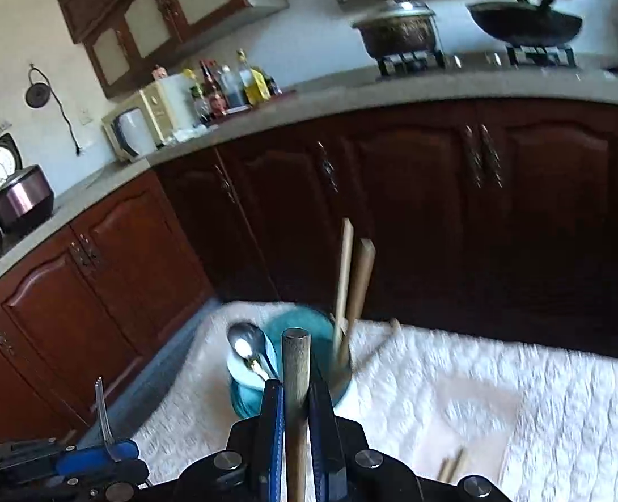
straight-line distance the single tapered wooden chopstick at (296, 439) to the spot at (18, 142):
186 cm
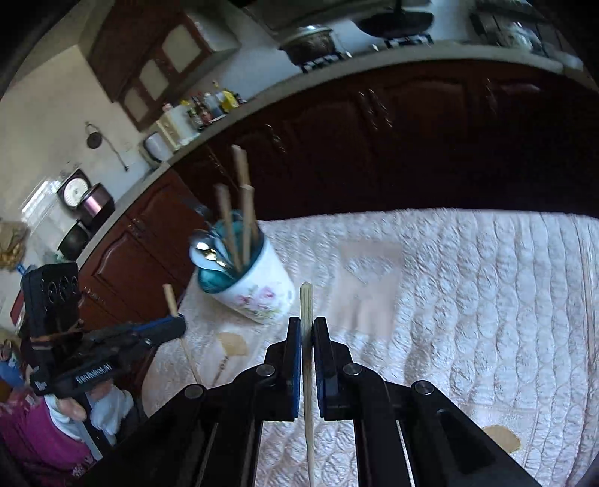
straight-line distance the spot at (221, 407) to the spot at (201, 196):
148 cm
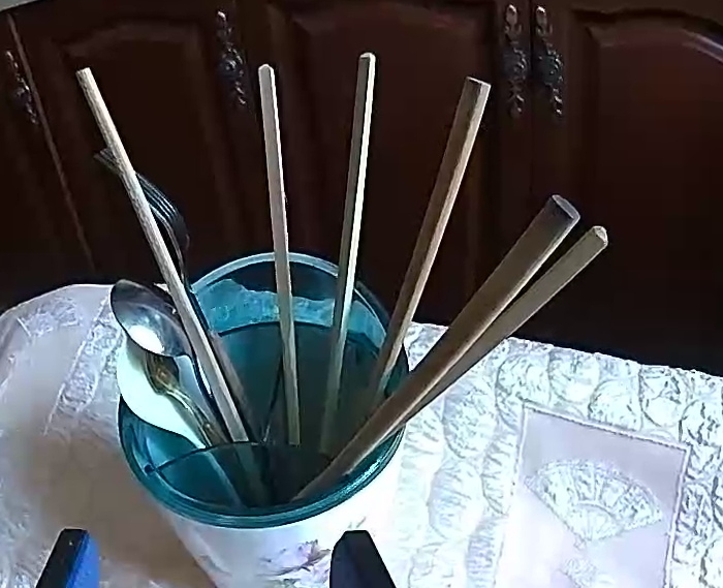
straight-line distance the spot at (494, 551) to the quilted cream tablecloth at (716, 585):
13 cm
